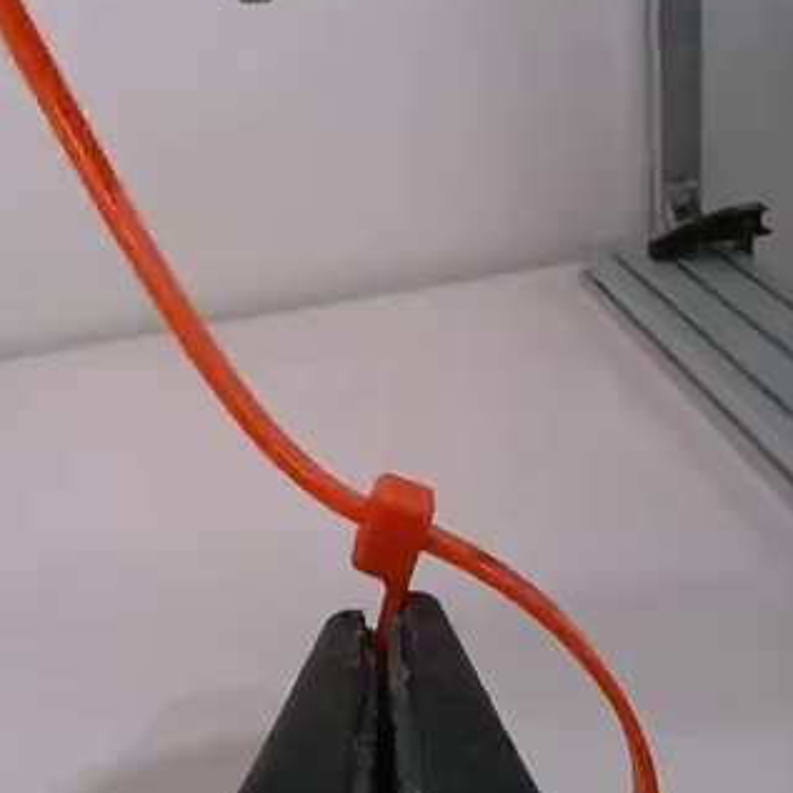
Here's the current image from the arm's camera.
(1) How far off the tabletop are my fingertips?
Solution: I'd estimate 28.6 centimetres.
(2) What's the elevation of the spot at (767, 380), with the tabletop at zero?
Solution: It's 3.2 centimetres up.
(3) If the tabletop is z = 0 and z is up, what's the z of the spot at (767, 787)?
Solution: Its height is 0.0 centimetres.
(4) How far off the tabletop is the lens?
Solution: The camera is at 35.4 centimetres.
